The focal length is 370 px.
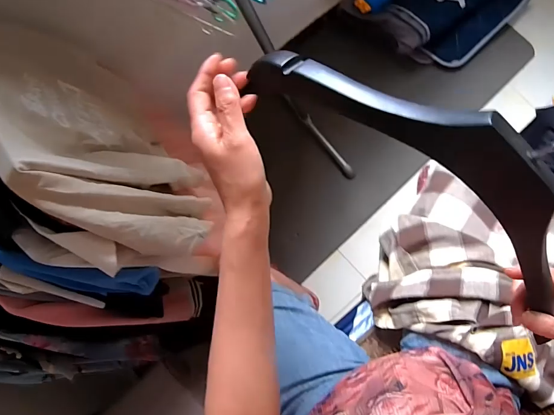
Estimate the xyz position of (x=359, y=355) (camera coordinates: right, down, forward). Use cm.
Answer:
(12.0, 23.1, 53.5)

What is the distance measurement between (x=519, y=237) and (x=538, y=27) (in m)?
1.244

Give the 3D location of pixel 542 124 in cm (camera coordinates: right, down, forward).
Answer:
(48.5, -16.0, 55.0)

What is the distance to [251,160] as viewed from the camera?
0.935ft

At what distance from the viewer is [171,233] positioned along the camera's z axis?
1.730ft

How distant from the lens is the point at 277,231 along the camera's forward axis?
42.44 inches

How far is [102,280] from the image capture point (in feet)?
1.535

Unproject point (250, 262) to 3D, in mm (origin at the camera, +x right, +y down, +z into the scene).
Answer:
(-23, 45, 304)

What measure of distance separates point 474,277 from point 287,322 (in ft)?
0.973

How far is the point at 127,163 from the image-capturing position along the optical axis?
0.508 metres

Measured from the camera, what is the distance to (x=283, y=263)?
1.066 metres

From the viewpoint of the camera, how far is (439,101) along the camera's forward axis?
110.4cm

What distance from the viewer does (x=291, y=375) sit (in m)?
0.505

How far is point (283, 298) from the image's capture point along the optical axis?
614 millimetres
